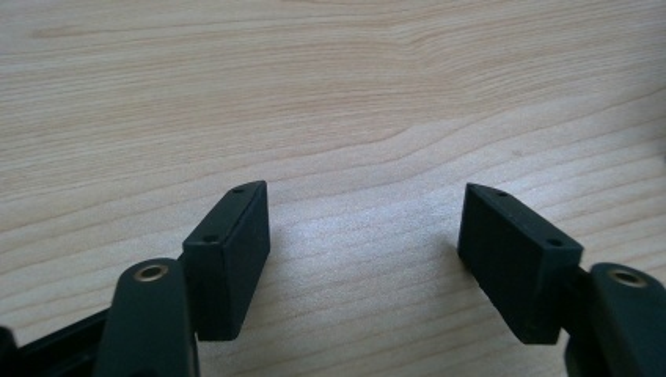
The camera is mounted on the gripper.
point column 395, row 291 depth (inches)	4.1
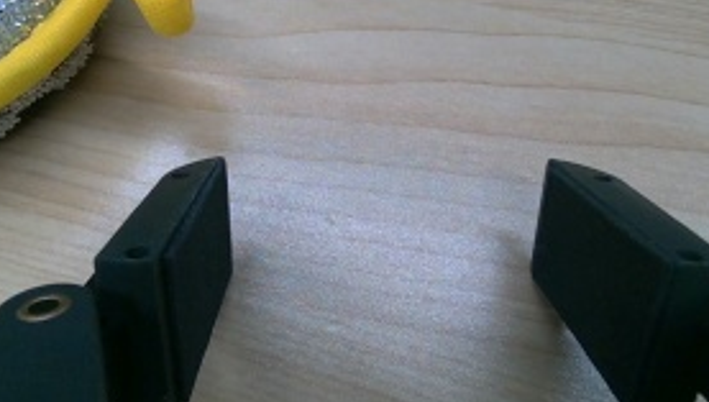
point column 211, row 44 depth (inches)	5.3
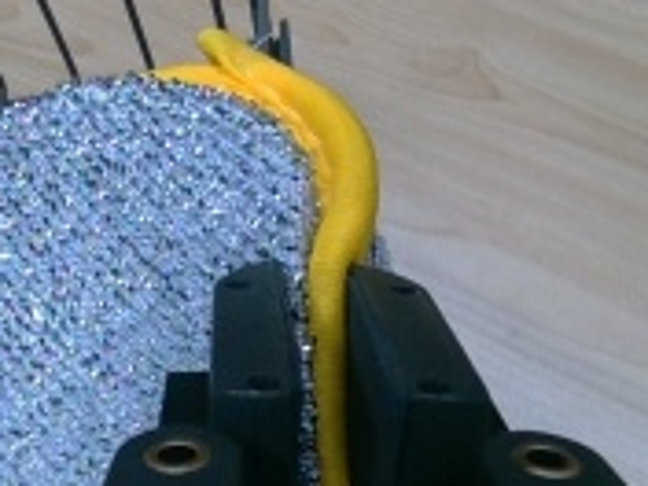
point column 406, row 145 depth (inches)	12.2
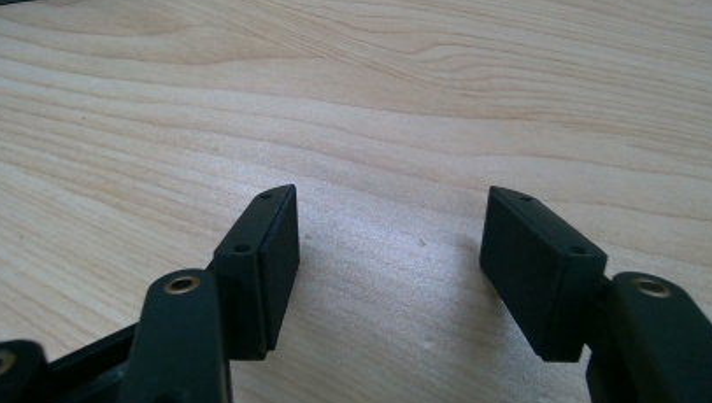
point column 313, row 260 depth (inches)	4.4
